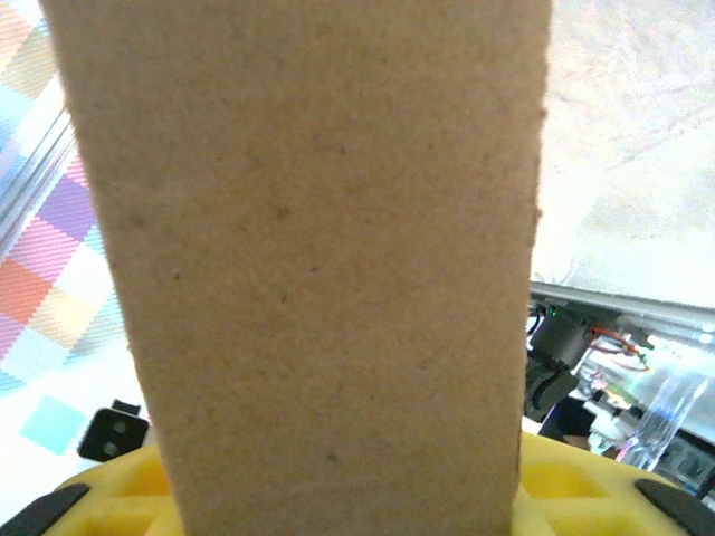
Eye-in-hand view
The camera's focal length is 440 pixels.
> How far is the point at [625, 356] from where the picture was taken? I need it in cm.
about 54.5 centimeters
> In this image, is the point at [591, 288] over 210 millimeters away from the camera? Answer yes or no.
yes
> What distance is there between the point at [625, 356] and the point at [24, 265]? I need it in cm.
about 94.6 centimeters
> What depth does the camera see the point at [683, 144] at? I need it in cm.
about 18.5 centimeters
